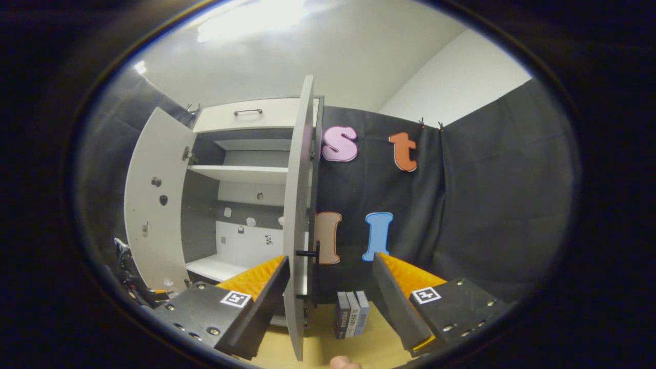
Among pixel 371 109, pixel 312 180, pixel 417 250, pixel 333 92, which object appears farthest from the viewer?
pixel 371 109

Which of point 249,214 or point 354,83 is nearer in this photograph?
point 249,214

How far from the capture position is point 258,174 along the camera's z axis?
1.773ft

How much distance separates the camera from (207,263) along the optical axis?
1.645ft

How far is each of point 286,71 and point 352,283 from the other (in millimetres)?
2422

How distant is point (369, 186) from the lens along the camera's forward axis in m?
0.787

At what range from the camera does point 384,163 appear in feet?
2.670

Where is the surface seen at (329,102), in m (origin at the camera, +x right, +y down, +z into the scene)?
(0.014, -1.501, 2.207)

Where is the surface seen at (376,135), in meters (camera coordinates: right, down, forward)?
(0.271, -0.339, 0.856)

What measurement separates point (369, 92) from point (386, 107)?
345 mm

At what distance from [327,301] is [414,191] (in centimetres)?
81.5

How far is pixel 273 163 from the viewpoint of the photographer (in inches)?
30.00

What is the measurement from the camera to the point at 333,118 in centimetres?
88.4

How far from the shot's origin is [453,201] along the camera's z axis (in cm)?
70.4

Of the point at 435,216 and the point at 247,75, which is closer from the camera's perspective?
the point at 435,216

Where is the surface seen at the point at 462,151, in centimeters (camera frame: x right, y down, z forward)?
(74.9, -23.3, 68.0)

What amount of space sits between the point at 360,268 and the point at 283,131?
77.2cm

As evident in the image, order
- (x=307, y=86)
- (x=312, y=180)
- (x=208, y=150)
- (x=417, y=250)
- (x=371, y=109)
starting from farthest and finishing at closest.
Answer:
(x=371, y=109) → (x=417, y=250) → (x=208, y=150) → (x=312, y=180) → (x=307, y=86)

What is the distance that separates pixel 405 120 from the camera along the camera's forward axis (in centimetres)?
90.0

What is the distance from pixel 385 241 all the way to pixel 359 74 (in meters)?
2.081

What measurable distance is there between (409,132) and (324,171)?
599 mm

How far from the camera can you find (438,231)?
734 millimetres
